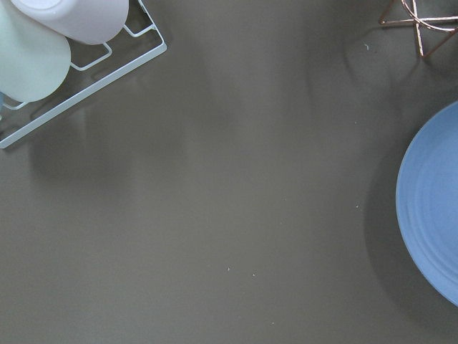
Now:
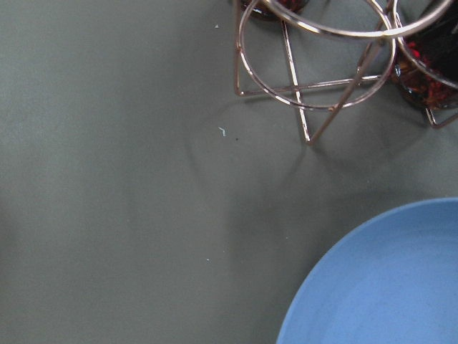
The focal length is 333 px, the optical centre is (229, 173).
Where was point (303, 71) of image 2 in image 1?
[421, 9]
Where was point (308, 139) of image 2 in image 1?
[422, 55]
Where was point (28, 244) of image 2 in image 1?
[248, 106]
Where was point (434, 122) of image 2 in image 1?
out of view
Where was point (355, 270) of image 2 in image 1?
[445, 131]
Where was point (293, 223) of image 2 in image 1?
[407, 105]
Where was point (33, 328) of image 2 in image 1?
[254, 151]
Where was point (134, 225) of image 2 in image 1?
[311, 99]
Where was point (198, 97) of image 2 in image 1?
[351, 23]
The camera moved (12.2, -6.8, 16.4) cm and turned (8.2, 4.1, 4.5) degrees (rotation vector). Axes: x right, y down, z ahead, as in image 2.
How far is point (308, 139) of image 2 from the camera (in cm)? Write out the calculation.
Match in image 1: (422, 55)
Lens distortion: small
With the camera's turn undone = (422, 55) rotated by (-8.2, -4.1, -4.5) degrees = (377, 97)
Parallax in x = 377 − 308 = 69 px
Pixels from centre = 377 − 229 = 148 px
Depth = (focal length × move right − pixels from centre × move ahead) / parallax = (333 × 12.2 − 148 × 16.4) / 69 = (4062.6 − 2427.2) / 69 = 1635.4 / 69 = 23.7 cm
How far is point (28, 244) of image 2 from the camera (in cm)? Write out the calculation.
Match in image 1: (248, 106)
Lens distortion: small
With the camera's turn undone = (248, 106) rotated by (-8.2, -4.1, -4.5) degrees = (221, 154)
Parallax in x = 221 − 28 = 193 px
Pixels from centre = 221 − 229 = -8 px
Depth = (focal length × move right − pixels from centre × move ahead) / parallax = (333 × 12.2 − (-8) × 16.4) / 193 = (4062.6 − (-131.2)) / 193 = 4193.8 / 193 = 21.7 cm
